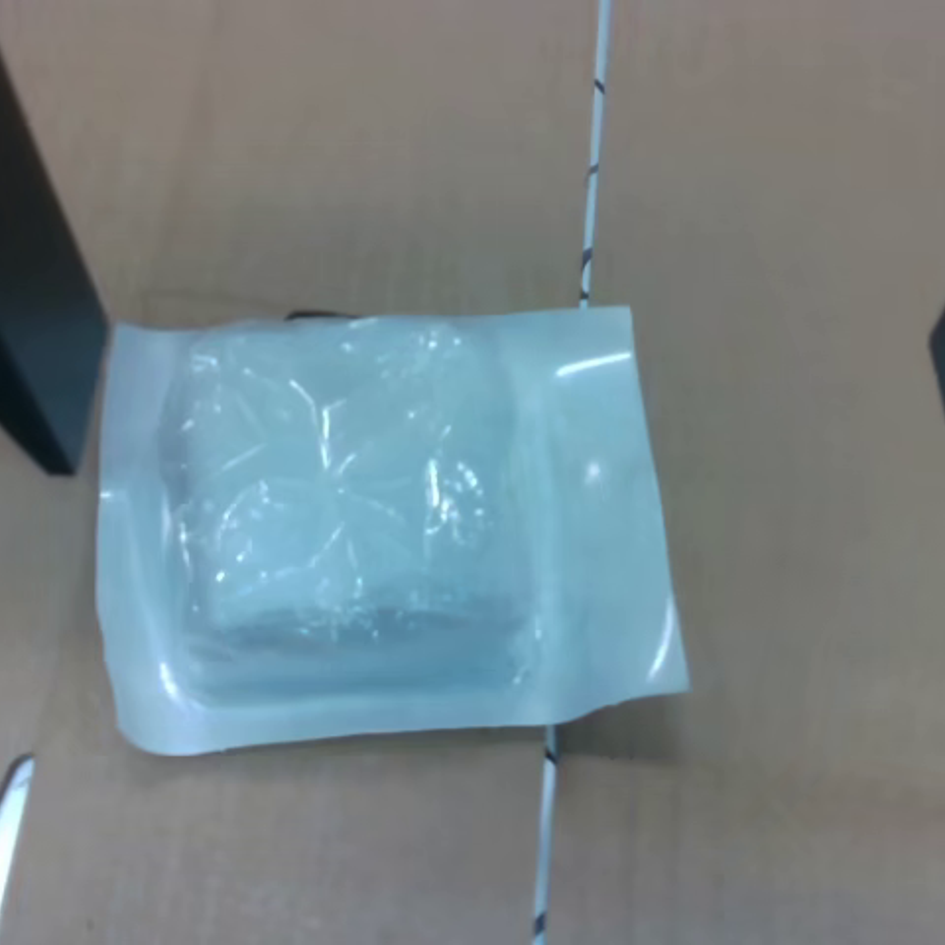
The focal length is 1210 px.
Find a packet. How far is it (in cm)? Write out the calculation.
Location: (384, 530)
Endpoints: (98, 547), (664, 525)
Apparent span = sqrt((664 - 98)^2 + (547 - 525)^2) = 566 px
Real span ≈ 8.6 cm
Depth = focal length * real span / apparent span = 1210 * 8.6 / 566 = 18.4 cm
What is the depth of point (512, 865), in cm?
17.6
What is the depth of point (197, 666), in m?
0.17
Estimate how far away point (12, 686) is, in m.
0.18
